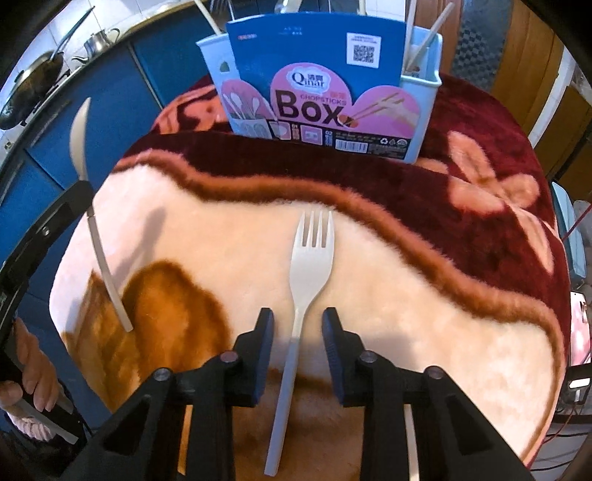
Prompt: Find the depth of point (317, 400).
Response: 106 millimetres from the camera.

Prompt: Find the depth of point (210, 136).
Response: 204 millimetres from the camera.

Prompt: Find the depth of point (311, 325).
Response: 123 millimetres from the camera.

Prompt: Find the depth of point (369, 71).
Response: 101 millimetres from the camera.

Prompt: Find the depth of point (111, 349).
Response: 129 millimetres from the camera.

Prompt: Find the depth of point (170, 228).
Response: 164 millimetres from the camera.

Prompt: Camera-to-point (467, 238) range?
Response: 129 millimetres or so.

